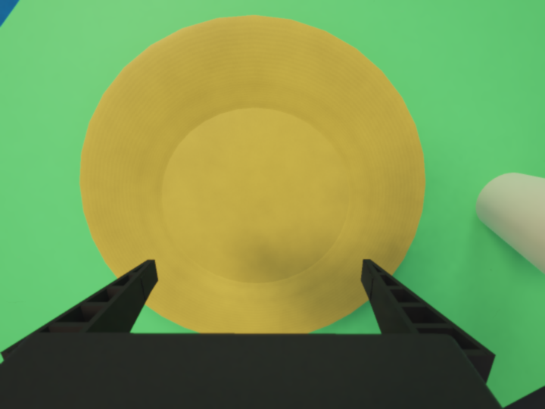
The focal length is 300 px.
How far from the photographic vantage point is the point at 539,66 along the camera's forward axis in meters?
0.217

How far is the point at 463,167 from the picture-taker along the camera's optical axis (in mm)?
243

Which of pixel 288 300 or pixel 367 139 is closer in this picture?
pixel 367 139

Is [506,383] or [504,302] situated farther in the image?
[506,383]

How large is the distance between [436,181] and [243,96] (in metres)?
0.167

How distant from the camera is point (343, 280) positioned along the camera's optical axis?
0.265 meters

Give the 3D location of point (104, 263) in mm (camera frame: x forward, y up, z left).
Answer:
(264, -52, 147)

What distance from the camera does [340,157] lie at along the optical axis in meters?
0.233

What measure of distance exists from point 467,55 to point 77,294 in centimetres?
36.9

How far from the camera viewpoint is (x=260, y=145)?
0.227 metres

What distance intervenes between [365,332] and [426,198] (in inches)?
5.72

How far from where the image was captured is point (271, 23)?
0.188m

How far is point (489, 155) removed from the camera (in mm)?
240

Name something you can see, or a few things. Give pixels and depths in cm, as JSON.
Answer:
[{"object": "plate", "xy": [253, 175], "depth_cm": 23.6}]

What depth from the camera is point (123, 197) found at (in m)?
0.231

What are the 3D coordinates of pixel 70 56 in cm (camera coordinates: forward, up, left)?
(20.5, 10.0, 13.7)

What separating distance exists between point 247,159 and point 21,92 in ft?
0.537

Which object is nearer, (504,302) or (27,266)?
(27,266)
